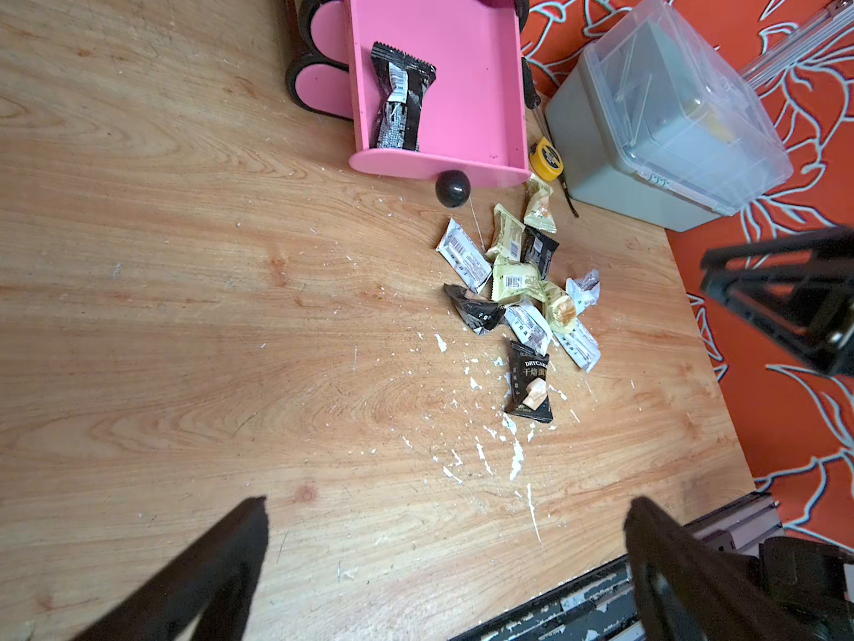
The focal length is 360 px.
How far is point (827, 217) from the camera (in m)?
0.612
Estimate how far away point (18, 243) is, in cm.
22.0
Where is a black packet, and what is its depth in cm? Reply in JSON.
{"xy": [406, 74], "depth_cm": 30.9}
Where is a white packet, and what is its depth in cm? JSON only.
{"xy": [456, 245], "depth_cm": 40.5}
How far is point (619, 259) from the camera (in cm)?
62.9
